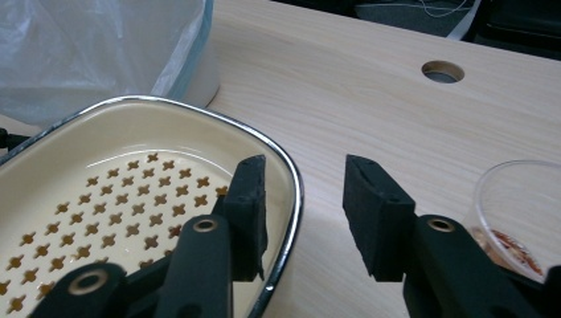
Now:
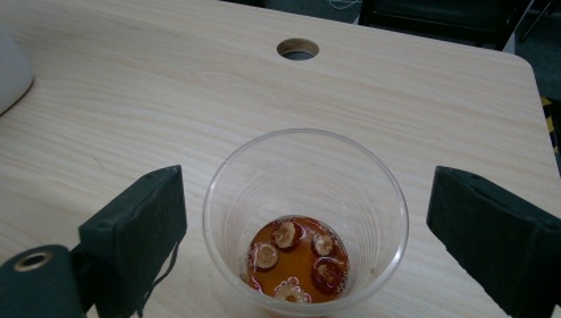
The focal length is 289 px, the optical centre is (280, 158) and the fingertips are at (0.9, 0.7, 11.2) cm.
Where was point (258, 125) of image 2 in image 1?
[416, 141]
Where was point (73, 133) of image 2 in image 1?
[261, 131]
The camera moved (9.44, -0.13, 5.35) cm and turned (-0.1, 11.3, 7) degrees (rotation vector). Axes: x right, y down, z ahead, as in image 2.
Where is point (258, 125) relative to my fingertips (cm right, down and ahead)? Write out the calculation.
In image 1: (416, 141)
Lens distortion: small
With the camera's turn undone = (416, 141) rotated by (0.1, -11.3, -7) degrees = (349, 130)
Disparity in x = 349 - 258 = 91 px
Pixels from centre = 349 - 280 = 69 px
Depth = (focal length * move right - pixels from centre * move ahead) / disparity = (289 * 9.44 - 69 * 5.35) / 91 = (2728.16 - 369.15) / 91 = 2359.01 / 91 = 25.9 cm
Right of the camera = (x - centre x) * depth / focal length = (258 - 280) * 25.9 / 289 = -2.0 cm
Down from the camera = (y - centre y) * depth / focal length = (125 - 158) * 25.9 / 289 = -3.0 cm
From the fingertips = (right, down, depth) - fingertips = (-2.0, -3.0, 25.9) - (0.9, 0.7, 11.2) = (-2.9, -3.7, 14.7) cm
Would the fingertips close on that exact spot? no
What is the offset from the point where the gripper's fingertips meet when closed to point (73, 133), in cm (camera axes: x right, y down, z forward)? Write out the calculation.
In image 1: (261, 131)
Lens distortion: small
With the camera's turn undone = (261, 131) rotated by (0.1, -11.3, -7) degrees = (199, 136)
Disparity in x = 199 - 73 = 126 px
Pixels from centre = 199 - 280 = -81 px
Depth = (focal length * move right - pixels from centre * move ahead) / disparity = (289 * 9.44 - (-81) * 5.35) / 126 = (2728.16 - (-433.35)) / 126 = 3161.51 / 126 = 25.1 cm
Right of the camera ≈ -18.2 cm
Down from the camera ≈ -2.2 cm
From the fingertips = (right, down, depth) - fingertips = (-18.2, -2.2, 25.1) - (0.9, 0.7, 11.2) = (-19.1, -2.9, 13.9) cm
Would the fingertips close on that exact spot? no
